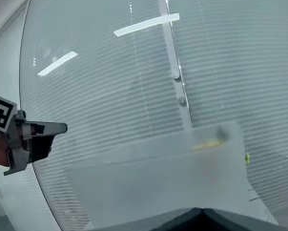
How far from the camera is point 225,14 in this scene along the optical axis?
549 millimetres

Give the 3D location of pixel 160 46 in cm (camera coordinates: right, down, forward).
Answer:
(6.1, -32.2, 66.1)

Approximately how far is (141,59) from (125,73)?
10.1cm

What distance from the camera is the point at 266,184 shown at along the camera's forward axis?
0.470 meters

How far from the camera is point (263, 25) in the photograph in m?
0.480

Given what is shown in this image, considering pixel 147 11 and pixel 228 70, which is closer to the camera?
pixel 228 70

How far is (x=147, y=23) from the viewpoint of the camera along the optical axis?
68.6 cm

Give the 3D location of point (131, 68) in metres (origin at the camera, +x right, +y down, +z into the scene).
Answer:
(-0.067, -0.222, 0.714)

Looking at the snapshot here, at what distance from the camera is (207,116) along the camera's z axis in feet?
1.904

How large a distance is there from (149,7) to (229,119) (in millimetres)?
686

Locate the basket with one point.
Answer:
[155, 171]

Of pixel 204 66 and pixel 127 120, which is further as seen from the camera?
pixel 127 120

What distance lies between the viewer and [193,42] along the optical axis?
23.77 inches

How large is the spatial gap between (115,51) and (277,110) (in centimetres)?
83.5

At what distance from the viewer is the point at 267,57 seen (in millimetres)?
478

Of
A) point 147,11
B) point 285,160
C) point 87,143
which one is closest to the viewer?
point 285,160

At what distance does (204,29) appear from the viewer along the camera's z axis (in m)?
0.585

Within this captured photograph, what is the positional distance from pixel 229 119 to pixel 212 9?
54.1 centimetres
